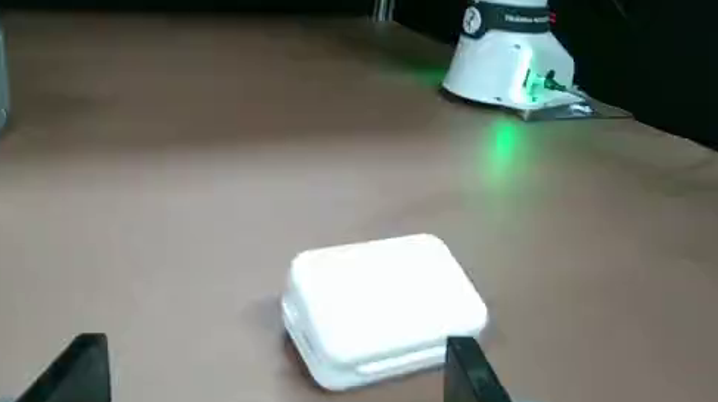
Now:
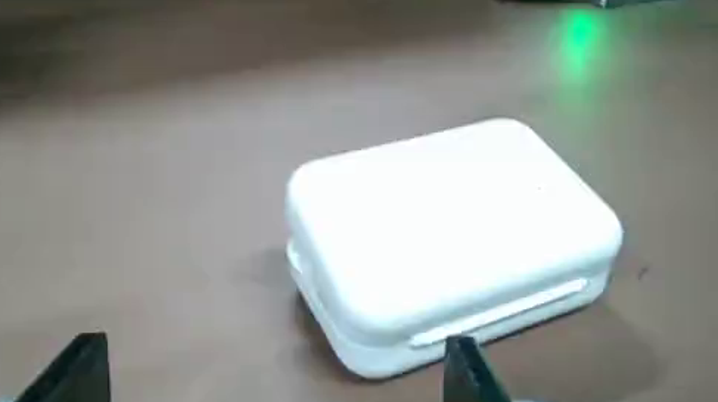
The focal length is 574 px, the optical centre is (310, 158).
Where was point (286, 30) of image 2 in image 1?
[270, 103]
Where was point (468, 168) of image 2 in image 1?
[402, 266]
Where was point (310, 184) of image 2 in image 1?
[305, 266]
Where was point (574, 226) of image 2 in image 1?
[459, 310]
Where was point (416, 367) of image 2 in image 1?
[359, 386]
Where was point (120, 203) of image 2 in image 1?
[152, 251]
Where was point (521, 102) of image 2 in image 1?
[447, 202]
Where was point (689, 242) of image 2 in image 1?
[535, 324]
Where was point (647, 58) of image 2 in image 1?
[546, 175]
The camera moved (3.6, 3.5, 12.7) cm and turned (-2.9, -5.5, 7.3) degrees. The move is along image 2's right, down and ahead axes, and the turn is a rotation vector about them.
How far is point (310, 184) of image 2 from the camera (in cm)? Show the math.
Same point in image 1: (305, 266)
Lens distortion: small
Without the rotation = (305, 266) rotated by (2.9, 5.5, -7.3) degrees = (372, 233)
Parallax in x = 372 - 310 = 62 px
Pixels from centre = 372 - 310 = 62 px
Depth = (focal length · move right - pixels from centre · move ahead) / parallax = (574 · 3.6 - 62 · 12.7) / 62 = (2066.4 - 787.4) / 62 = 1279 / 62 = 20.6 cm
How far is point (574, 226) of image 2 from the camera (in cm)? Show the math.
Same point in image 1: (459, 310)
Lens distortion: small
Without the rotation = (459, 310) rotated by (2.9, 5.5, -7.3) degrees = (534, 260)
Parallax in x = 534 - 574 = -40 px
Pixels from centre = 534 - 310 = 224 px
Depth = (focal length · move right - pixels from centre · move ahead) / parallax = (574 · 3.6 - 224 · 12.7) / (-40) = (2066.4 - 2844.8) / (-40) = -778.4 / (-40) = 19.5 cm
